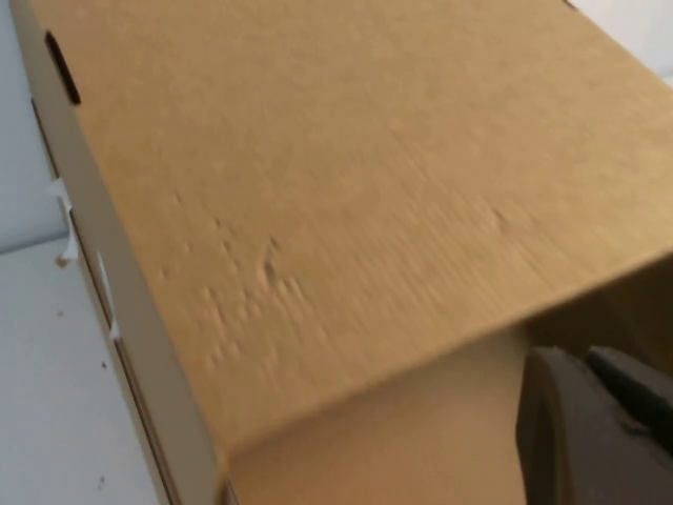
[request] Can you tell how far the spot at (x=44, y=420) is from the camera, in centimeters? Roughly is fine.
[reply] The depth is 45cm.
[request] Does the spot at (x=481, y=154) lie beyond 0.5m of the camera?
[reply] no
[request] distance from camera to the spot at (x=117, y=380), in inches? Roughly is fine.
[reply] It's roughly 19in from the lens.
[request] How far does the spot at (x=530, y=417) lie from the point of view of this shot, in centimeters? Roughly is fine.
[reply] It's roughly 11cm from the lens.
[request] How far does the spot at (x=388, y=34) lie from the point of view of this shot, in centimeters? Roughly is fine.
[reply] It's 31cm away.
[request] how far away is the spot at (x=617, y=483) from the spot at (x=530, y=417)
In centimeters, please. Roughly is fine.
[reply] I'd say 4cm.
